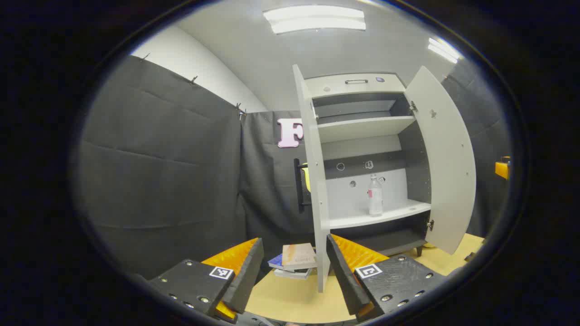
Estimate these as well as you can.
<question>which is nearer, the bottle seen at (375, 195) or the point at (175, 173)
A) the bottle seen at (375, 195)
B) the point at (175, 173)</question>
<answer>A</answer>
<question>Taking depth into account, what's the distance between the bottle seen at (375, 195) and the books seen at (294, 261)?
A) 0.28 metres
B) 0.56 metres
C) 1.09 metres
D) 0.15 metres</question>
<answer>B</answer>
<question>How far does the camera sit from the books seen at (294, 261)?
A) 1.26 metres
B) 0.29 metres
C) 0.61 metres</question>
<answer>C</answer>
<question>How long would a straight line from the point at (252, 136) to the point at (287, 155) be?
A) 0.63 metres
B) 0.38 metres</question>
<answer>B</answer>
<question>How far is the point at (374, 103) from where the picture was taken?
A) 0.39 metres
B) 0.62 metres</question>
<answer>B</answer>
